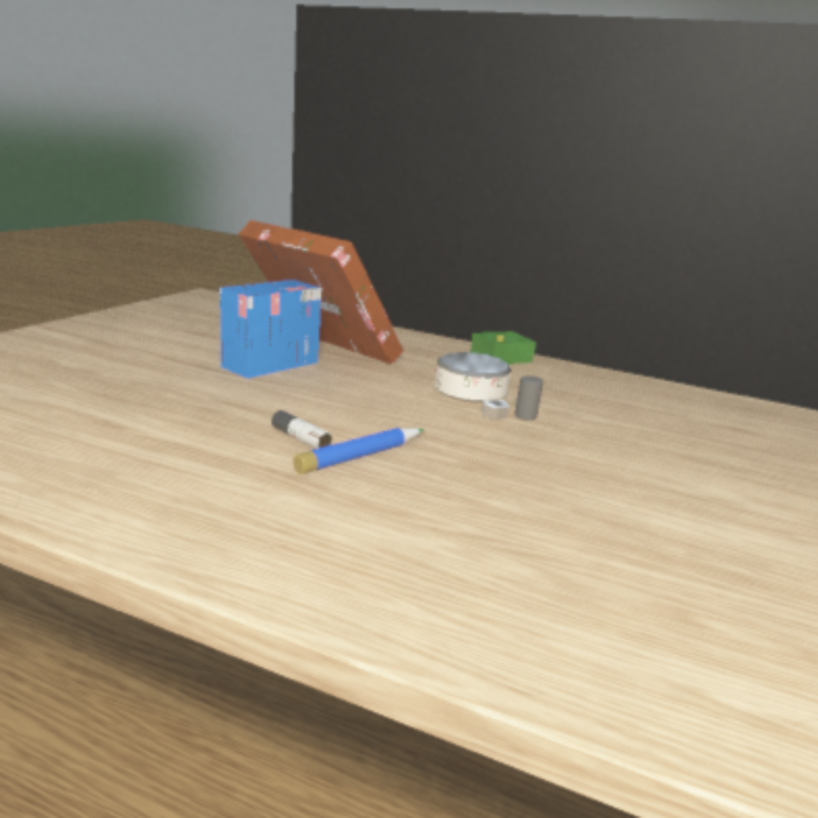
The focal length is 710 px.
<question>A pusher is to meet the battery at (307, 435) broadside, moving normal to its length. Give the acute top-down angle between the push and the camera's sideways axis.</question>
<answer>50°</answer>
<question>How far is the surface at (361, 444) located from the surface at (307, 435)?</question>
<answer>5 cm</answer>
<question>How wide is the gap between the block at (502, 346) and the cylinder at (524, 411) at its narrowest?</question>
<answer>17 cm</answer>
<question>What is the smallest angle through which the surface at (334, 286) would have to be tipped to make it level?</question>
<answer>52°</answer>
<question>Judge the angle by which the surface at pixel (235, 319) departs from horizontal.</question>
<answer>90°</answer>
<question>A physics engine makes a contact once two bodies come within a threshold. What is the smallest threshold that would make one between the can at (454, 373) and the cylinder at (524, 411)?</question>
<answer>3 cm</answer>
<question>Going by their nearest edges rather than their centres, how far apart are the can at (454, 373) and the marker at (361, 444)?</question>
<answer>12 cm</answer>
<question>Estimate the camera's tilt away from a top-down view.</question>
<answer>70°</answer>
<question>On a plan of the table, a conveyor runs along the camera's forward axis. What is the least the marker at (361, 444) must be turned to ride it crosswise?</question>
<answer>44°</answer>
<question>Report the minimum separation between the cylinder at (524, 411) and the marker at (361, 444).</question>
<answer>13 cm</answer>
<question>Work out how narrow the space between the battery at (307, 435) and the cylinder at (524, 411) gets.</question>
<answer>22 cm</answer>
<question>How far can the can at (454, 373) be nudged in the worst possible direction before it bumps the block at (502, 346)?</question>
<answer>8 cm</answer>
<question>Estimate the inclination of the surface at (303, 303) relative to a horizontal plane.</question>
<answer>90°</answer>
